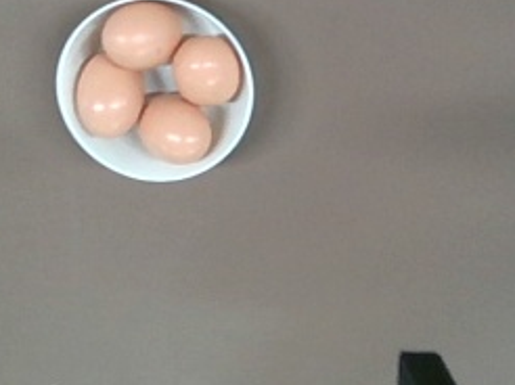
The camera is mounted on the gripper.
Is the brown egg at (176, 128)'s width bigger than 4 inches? Nope
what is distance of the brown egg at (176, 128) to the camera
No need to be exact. The distance from the camera to the brown egg at (176, 128) comes out to 19 inches.
